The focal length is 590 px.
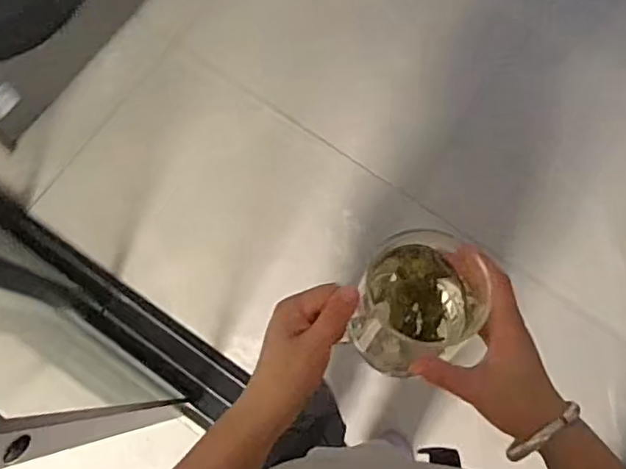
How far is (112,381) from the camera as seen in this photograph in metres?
1.48

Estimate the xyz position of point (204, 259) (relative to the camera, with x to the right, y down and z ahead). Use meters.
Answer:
(-0.306, 0.070, 1.657)

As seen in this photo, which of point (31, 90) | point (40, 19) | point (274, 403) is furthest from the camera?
point (31, 90)

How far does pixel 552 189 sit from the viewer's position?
1.71 m

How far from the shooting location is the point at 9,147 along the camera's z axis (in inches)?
62.60

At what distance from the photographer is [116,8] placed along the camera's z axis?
5.381 feet

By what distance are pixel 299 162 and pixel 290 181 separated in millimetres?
59

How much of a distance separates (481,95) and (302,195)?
668 mm

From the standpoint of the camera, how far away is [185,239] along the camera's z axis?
1.67 m

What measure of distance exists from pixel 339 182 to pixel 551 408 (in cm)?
126.7

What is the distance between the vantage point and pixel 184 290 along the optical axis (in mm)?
1657

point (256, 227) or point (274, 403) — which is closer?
point (274, 403)

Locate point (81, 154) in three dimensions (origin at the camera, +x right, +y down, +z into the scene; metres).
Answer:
(-0.678, -0.235, 1.707)

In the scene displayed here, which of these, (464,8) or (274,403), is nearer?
(274,403)

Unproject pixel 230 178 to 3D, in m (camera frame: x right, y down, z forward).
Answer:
(-0.231, -0.156, 1.641)

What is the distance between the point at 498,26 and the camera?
72.34 inches

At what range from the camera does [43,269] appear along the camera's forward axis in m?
1.45

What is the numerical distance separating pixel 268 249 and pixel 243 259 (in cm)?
7.9

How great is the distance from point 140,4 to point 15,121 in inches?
19.41

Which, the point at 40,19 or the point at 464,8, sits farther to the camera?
the point at 464,8

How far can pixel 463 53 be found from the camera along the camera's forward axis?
184.5 cm

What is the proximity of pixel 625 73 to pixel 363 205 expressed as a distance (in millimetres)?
905

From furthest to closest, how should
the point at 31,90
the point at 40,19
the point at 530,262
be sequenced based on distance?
the point at 530,262 > the point at 31,90 > the point at 40,19
